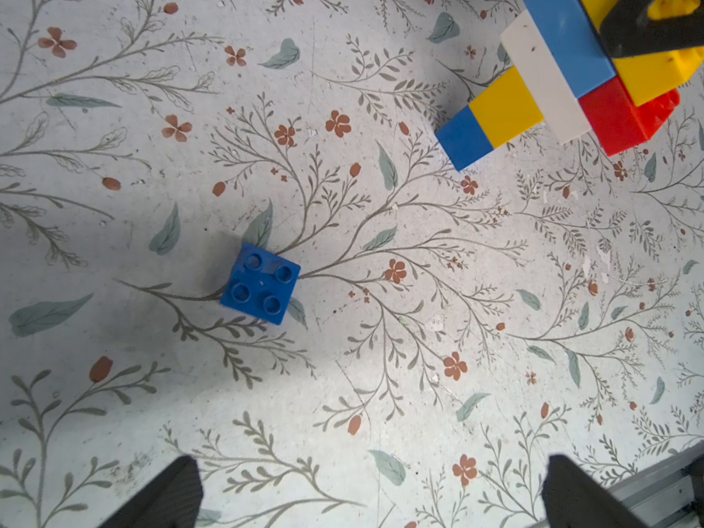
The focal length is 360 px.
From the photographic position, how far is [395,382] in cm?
22.3

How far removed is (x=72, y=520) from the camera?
0.16 meters

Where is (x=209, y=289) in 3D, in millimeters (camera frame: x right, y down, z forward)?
(-75, 13, 193)

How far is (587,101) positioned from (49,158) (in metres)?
0.25

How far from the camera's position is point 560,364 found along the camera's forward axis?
0.27m

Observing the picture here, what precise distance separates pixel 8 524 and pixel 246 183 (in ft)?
0.58

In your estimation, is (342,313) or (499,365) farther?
(499,365)

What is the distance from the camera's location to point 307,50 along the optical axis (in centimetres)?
23.0

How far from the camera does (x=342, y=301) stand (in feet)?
0.71

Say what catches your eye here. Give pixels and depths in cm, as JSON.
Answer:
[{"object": "floral mat", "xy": [25, 183], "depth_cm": 17.2}]

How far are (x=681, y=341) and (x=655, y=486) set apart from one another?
0.13 metres

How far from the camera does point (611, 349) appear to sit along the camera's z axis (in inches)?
11.59

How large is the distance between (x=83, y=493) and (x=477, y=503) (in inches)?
8.76

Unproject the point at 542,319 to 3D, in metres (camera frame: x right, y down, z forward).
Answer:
(0.149, 0.041, 0.271)

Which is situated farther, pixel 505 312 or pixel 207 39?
pixel 505 312

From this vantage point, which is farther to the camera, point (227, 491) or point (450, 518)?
point (450, 518)

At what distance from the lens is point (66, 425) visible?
6.52 inches

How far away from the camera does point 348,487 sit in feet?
0.67
